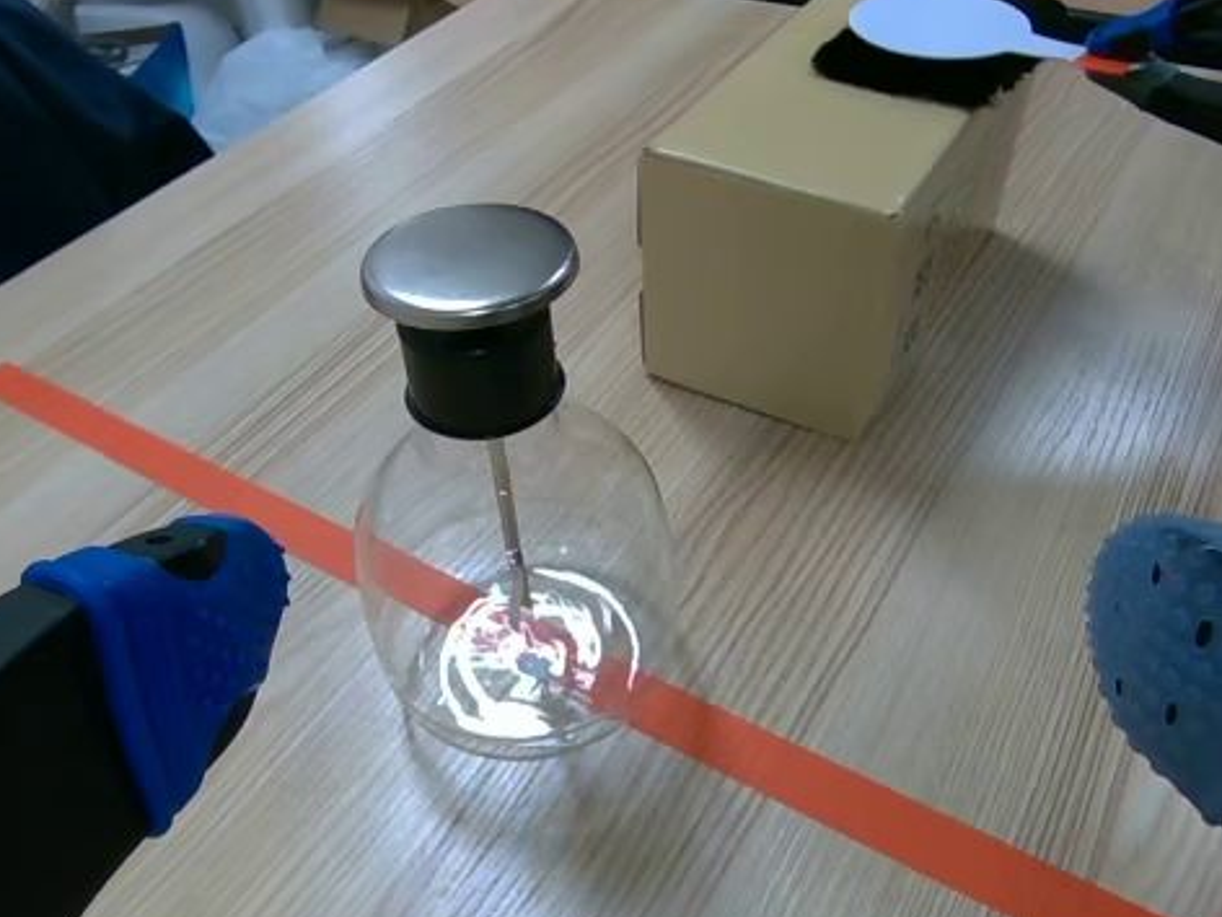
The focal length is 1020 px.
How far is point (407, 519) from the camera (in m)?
0.269
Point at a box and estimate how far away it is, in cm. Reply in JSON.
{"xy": [816, 205], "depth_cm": 33.7}
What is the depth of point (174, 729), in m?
0.093
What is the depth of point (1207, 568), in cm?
8.9
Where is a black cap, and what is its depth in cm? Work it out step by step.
Position in the image: (472, 275)
Opposite edges: (471, 205), (471, 439)
Span in the image = 439 - 205 = 234 px
True span ≈ 5.6 cm
Distance = focal length · true span / span in the image = 1020 · 5.6 / 234 = 24.4 cm
